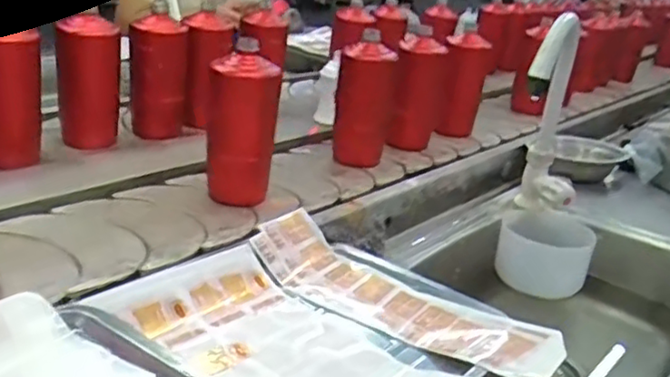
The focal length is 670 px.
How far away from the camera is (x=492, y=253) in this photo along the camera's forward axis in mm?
905

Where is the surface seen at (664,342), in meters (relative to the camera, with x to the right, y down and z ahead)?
(0.402, 0.188, 0.822)

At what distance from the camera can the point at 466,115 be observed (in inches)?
45.69

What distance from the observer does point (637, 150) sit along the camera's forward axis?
3.496 ft

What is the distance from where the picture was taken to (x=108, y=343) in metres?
0.486

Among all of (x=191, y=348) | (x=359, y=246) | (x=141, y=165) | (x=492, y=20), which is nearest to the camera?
(x=191, y=348)

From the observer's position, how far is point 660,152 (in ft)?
3.439

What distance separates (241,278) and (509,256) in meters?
0.403

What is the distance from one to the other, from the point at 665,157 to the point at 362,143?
0.474 meters

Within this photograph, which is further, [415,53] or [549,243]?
[415,53]

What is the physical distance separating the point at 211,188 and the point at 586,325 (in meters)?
0.512

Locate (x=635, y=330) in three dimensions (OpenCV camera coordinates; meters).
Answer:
(0.377, 0.179, 0.847)

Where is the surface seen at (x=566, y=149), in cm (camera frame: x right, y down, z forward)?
(38.2, -6.5, 111.3)

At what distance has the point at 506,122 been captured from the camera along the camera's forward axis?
1.296m

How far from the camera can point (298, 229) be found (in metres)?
0.727

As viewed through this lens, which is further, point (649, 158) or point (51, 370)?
point (649, 158)

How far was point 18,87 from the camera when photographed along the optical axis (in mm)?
811

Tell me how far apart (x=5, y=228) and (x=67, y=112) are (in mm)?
267

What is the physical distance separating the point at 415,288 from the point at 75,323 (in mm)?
331

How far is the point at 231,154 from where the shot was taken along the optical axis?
2.594 ft

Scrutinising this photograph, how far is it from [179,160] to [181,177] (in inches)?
1.23

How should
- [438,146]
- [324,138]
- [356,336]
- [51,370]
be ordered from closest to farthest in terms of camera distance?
[51,370]
[356,336]
[324,138]
[438,146]

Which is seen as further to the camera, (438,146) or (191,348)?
(438,146)
